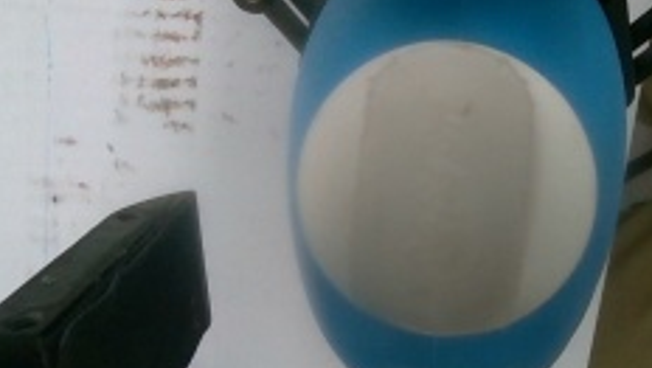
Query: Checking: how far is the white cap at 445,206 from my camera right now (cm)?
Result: 9.4 centimetres
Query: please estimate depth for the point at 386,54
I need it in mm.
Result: 96 millimetres
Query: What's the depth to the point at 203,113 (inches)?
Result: 12.7 inches
